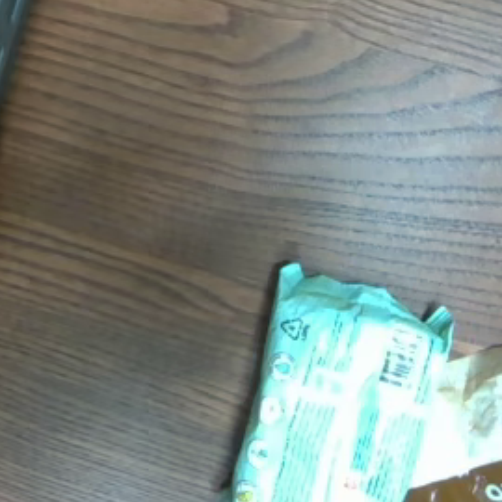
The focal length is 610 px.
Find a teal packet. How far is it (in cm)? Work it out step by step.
Pixel: (354, 357)
Edge pixels: (261, 384), (423, 425)
Span in the image = sqrt((423 - 261)^2 + (425 - 384)^2) = 167 px
Real span ≈ 7.0 cm
Depth = focal length * real span / span in the image = 610 * 7.0 / 167 = 25.6 cm
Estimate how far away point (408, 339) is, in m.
0.257
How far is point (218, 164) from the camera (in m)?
0.283
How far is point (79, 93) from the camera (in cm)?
28.7
